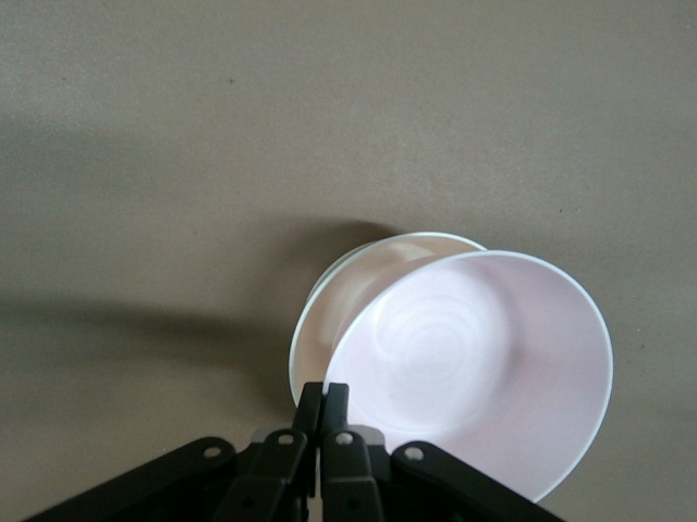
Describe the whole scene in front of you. My black gripper reaches in from the bottom edge, with its tips at the rims of pale, round, open containers that look like bowls or cups. One has a slightly pinkish-white inside and overlaps another with a creamier inside. They're on a plain greyish-beige surface, with soft shadows to the left.
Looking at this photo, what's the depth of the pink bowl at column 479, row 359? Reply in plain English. In this image, the depth of the pink bowl at column 479, row 359 is roughly 202mm.
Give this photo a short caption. Black gripper at pale round containers
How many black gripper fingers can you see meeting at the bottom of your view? Two
